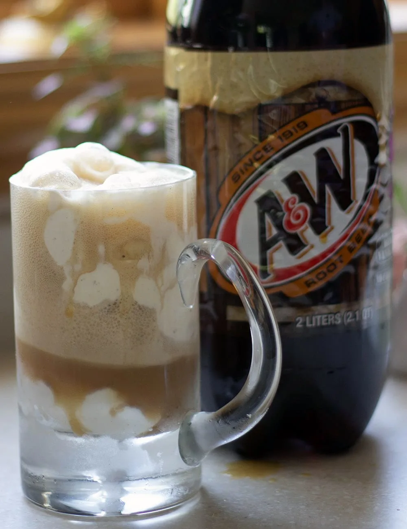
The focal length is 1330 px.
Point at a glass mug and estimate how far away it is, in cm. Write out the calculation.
Pixel: (121, 346)
Edge pixels: (116, 190), (129, 512)
Size in pixels = sqrt((129 - 116)^2 + (512 - 190)^2) = 322 px
Physical size ≈ 13.3 cm
Depth = focal length * physical size / size in pixels = 1330 * 13.3 / 322 = 54.9 cm
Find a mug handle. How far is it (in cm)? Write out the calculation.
Pixel: (262, 355)
Edge pixels: (229, 442), (232, 247)
Size in pixels = sqrt((232 - 229)^2 + (442 - 247)^2) = 195 px
Physical size ≈ 8.0 cm
Depth = focal length * physical size / size in pixels = 1330 * 8.0 / 195 = 54.6 cm
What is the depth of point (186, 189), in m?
0.56
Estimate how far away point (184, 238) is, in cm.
55.9
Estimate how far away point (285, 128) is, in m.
0.59
